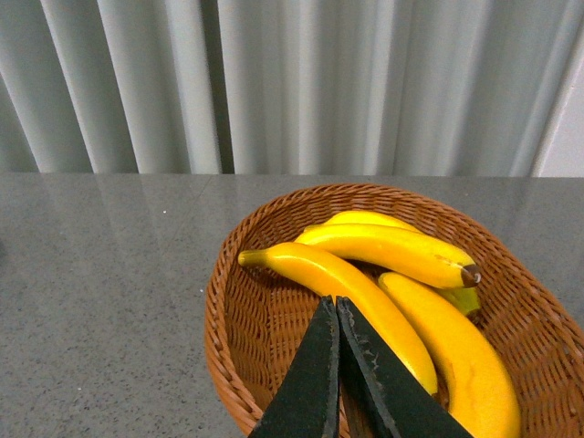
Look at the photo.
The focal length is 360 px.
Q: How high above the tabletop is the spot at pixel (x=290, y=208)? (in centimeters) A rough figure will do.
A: It's 6 centimetres up.
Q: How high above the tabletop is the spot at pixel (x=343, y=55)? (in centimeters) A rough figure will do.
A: Its height is 19 centimetres.
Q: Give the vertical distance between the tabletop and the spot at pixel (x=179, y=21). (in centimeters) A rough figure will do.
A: Its height is 24 centimetres.
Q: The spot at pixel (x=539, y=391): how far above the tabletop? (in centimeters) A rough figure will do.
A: It's 3 centimetres up.
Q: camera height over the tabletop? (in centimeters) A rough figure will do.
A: The camera is at 25 centimetres.
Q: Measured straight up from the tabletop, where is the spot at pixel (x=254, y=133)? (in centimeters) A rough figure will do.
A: It's 7 centimetres up.
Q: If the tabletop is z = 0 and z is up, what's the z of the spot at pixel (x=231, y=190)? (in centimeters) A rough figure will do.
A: Its height is 0 centimetres.
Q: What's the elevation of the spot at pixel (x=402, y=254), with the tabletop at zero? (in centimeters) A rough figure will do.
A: It's 7 centimetres up.
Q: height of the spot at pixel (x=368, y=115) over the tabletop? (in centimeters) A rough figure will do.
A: Its height is 10 centimetres.
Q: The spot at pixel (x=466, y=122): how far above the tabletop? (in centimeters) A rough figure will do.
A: Its height is 9 centimetres.
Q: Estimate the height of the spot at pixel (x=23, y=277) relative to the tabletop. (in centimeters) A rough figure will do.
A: Its height is 0 centimetres.
